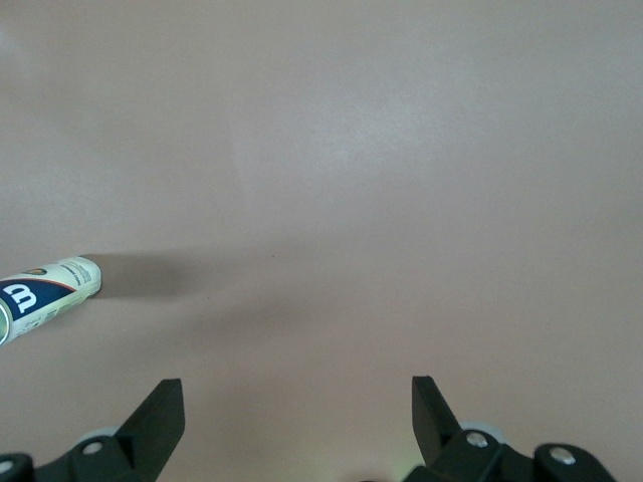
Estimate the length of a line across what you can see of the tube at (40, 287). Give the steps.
True size ≈ 6.7 cm
Edge pixels: (31, 270), (54, 315)
Size in pixels = √((54 − 31)² + (315 − 270)²) = 51 px
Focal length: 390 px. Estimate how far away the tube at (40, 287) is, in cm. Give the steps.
Depth = focal length × true size / size in pixels = 390 × 6.7 / 51 = 51.2 cm
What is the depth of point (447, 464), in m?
0.098
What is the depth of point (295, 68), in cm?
59.8
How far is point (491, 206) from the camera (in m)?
0.639
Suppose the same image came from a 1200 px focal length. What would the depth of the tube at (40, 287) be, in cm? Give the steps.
Depth = focal length × true size / size in pixels = 1200 × 6.7 / 51 = 157.6 cm
